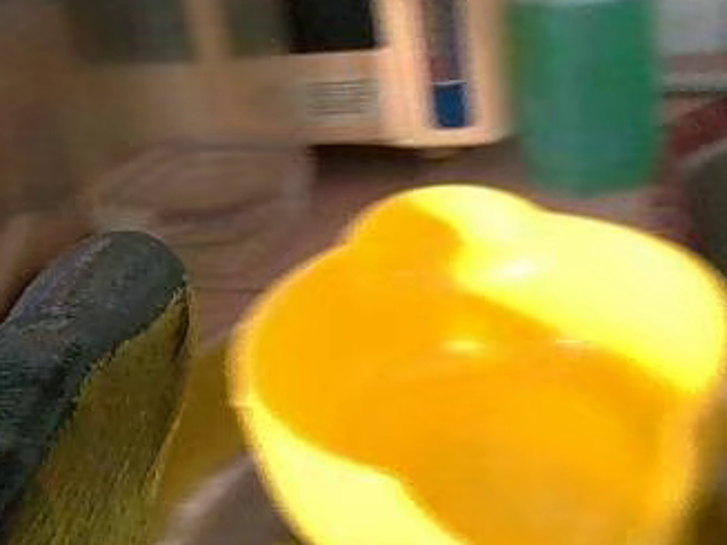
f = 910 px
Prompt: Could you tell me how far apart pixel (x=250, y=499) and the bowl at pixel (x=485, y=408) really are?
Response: My estimate is 6.4 cm.

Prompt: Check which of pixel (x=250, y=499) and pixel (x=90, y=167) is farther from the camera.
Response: Pixel (x=90, y=167), I'd say.

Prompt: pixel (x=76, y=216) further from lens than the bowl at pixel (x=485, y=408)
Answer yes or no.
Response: Yes.

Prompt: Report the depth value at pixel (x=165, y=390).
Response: 9.3 cm.

